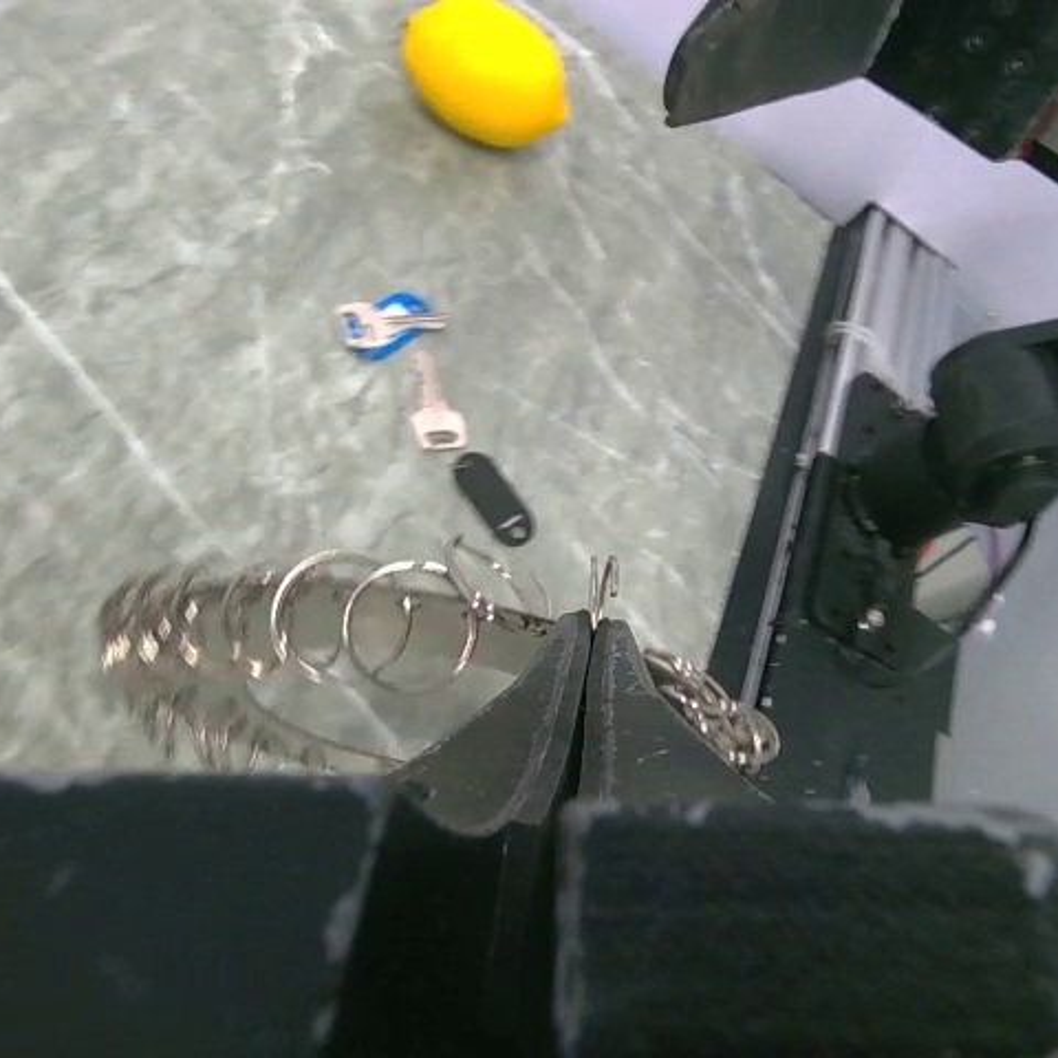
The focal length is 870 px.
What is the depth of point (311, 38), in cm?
44.7
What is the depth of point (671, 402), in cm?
47.9
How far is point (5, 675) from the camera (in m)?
0.273
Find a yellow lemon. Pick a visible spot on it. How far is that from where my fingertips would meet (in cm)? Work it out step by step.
Where the fingertips would meet: at (597, 637), depth ≈ 14.9 cm
Yellow lemon: at (486, 67), depth ≈ 43.7 cm
Forward = object depth − fingertip depth = 43.7 − 14.9 = 28.8 cm
Right of the fingertips ≈ -6.9 cm
Down from the fingertips ≈ -25.6 cm
Total distance = √(forward² + right² + down²) = √(28.8² + (-6.9)² + (-25.6)²) = 39.1 cm
